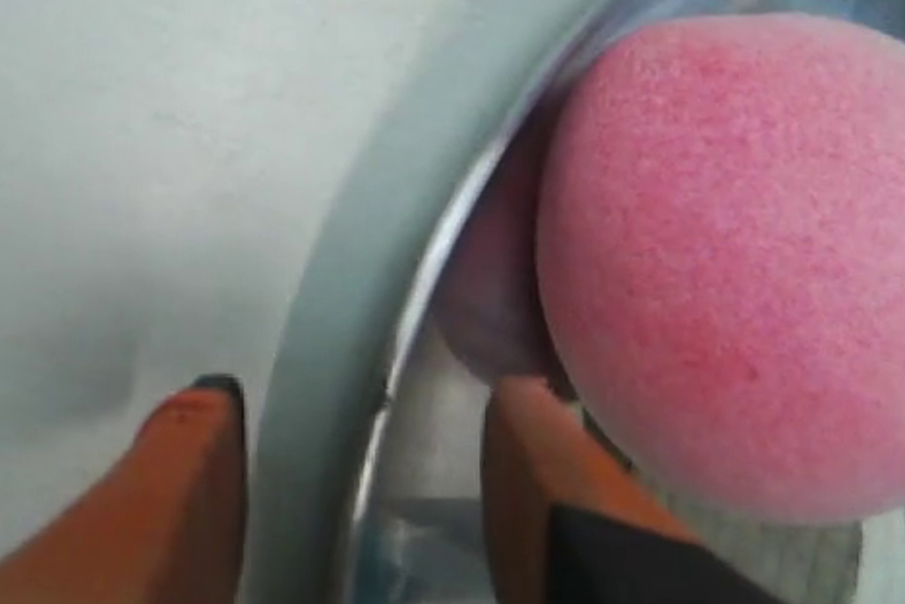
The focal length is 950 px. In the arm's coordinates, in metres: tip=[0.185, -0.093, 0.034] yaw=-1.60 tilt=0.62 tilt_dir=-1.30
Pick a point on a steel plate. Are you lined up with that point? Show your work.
Steel plate: at (414, 585)
Where the gripper would land if lowered straight down: (253, 367)
Error right in the picture: about 0.017 m
Error up in the picture: about -0.032 m
Picture right, in the arm's axes = (cos(yaw), sin(yaw)) = (cos(-1.60), sin(-1.60)) = (-0.029, -1.000)
Picture up, in the arm's axes = (-sin(yaw), cos(yaw)) = (1.000, -0.029)
Move = error right * picture right + error up * picture up = 0.017 * (-0.029, -1.000) + (-0.032) * (1.000, -0.029) = (-0.032, -0.016) m
Goal = tip + move = (0.185, -0.093) + (-0.032, -0.016) = (0.153, -0.109) m
Length of the move = sqrt((-0.032)^2 + (-0.016)^2) = 0.036 m
Lined up (within 0.02 m)? 0.036 >= 0.02, so no
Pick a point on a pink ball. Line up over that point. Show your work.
Pink ball: at (772, 256)
Where the gripper would land if lowered straight down: (253, 367)
Error right in the picture: about 0.049 m
Error up in the picture: about 0.022 m
Picture right, in the arm's axes = (cos(yaw), sin(yaw)) = (cos(-1.60), sin(-1.60)) = (-0.029, -1.000)
Picture up, in the arm's axes = (-sin(yaw), cos(yaw)) = (1.000, -0.029)
Move = error right * picture right + error up * picture up = 0.049 * (-0.029, -1.000) + 0.022 * (1.000, -0.029) = (0.021, -0.050) m
Goal = tip + move = (0.185, -0.093) + (0.021, -0.050) = (0.206, -0.143) m
Length of the move = sqrt(0.021^2 + (-0.050)^2) = 0.054 m
Lined up before the move (within 0.02 m)? 0.054 >= 0.02, so no
